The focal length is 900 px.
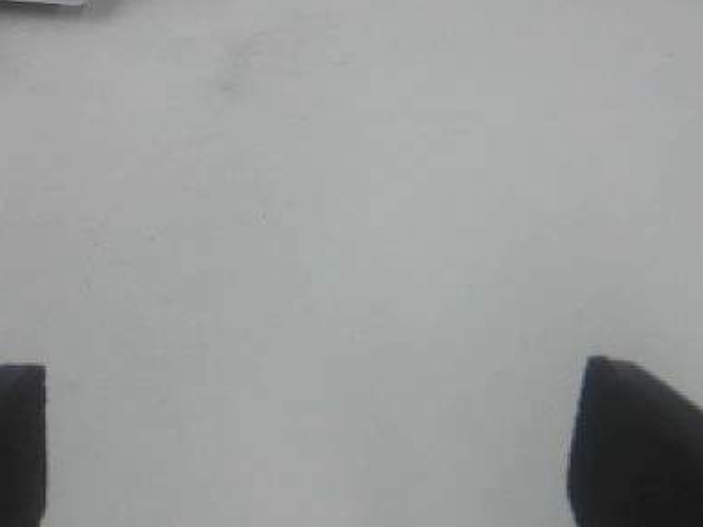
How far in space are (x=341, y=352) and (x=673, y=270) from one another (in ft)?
0.561

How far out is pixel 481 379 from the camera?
40.4 cm

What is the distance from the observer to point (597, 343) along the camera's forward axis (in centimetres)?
42.2

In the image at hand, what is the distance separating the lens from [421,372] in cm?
40.3

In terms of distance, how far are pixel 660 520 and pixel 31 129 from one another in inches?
16.81

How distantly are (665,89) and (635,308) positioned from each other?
0.164 m

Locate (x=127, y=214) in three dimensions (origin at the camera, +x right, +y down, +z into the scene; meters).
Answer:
(-0.109, -0.024, 0.438)

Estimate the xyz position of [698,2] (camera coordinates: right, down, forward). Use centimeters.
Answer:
(22.3, -16.8, 58.5)

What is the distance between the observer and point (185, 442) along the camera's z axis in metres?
0.373

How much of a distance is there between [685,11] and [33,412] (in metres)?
0.559

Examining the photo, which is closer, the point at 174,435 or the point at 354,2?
the point at 174,435

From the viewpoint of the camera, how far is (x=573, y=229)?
46.1 cm

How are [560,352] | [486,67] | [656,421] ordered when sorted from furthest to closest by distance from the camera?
[486,67], [560,352], [656,421]

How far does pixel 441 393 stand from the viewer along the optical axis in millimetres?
397

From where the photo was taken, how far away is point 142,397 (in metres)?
0.383

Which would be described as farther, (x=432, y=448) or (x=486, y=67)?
(x=486, y=67)

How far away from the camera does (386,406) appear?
39.1 centimetres

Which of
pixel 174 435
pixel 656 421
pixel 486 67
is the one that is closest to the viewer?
pixel 656 421

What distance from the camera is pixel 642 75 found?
0.537m

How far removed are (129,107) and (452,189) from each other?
0.178 m

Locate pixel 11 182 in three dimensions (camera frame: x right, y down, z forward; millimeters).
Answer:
(-169, -40, 443)

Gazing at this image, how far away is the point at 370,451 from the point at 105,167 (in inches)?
7.77

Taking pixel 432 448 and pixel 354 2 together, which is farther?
pixel 354 2
